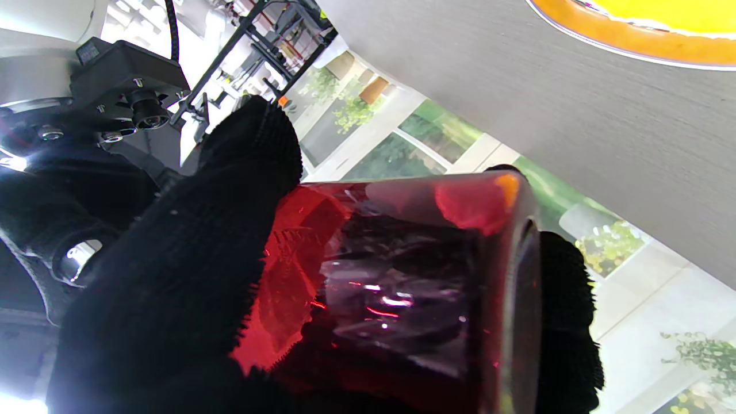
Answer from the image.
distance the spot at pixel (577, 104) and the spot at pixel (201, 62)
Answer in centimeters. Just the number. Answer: 230.1
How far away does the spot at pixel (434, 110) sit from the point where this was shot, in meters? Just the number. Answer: 0.676
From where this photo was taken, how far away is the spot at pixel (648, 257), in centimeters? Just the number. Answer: 39.6
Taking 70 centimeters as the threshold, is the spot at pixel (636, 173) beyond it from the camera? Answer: nope
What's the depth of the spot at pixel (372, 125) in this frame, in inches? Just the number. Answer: 30.3
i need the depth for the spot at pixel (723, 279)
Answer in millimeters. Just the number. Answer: 344
